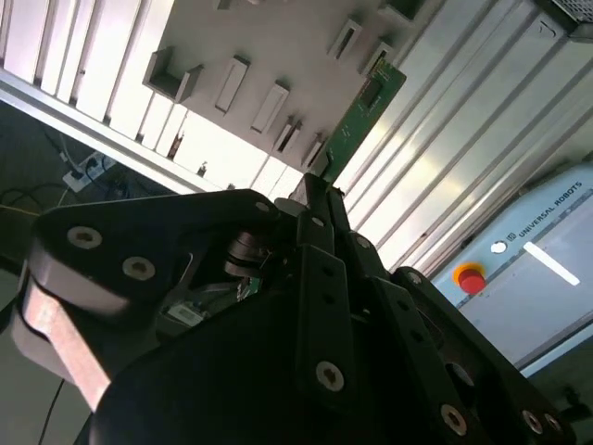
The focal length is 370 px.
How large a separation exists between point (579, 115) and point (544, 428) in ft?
1.35

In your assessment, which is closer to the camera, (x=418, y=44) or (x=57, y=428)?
(x=418, y=44)

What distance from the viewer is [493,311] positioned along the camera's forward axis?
19.02 inches

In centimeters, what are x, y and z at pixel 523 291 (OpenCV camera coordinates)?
(29.0, 9.1, 46.3)

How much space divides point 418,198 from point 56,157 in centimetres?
138.3

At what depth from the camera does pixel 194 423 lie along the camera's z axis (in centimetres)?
5.5

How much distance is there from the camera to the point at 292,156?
41.3 centimetres

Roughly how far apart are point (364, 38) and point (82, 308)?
353mm

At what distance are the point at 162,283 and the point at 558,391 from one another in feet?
7.85

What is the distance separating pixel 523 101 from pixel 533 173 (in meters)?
0.09

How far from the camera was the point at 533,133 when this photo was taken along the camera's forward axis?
1.281 feet

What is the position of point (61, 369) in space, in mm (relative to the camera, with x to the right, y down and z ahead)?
(-52, 33, 81)

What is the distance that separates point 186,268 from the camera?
0.10 metres

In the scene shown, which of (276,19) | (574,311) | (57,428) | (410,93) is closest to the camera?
(276,19)

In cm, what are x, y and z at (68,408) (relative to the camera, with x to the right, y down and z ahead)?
(-96.4, 80.0, 154.0)

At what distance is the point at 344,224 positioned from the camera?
14.2cm

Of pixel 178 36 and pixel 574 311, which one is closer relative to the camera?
pixel 178 36

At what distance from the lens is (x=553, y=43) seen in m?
0.34

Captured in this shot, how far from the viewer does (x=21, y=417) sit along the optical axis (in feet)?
4.71

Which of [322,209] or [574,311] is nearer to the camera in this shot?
[322,209]

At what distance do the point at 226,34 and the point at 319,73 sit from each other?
0.319ft

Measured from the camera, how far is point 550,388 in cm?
183.7

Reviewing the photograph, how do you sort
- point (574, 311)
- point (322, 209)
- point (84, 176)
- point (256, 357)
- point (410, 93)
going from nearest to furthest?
point (256, 357) < point (322, 209) < point (410, 93) < point (574, 311) < point (84, 176)
